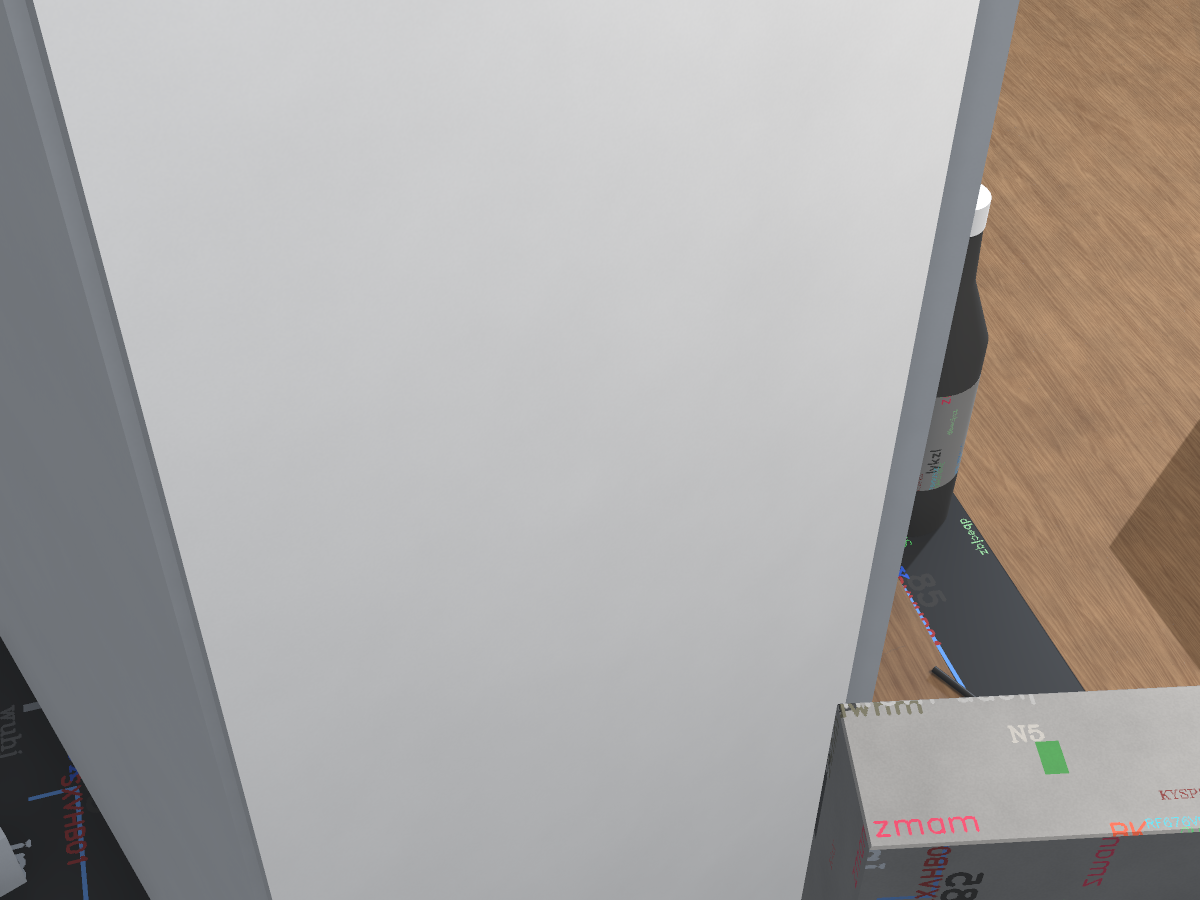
Comparing point (956, 466) and point (299, 722), the more distant object is point (956, 466).
Comparing point (603, 25) and point (1106, 643), the more distant object is point (1106, 643).
Comparing point (357, 542) and point (927, 524), the more distant object is point (927, 524).
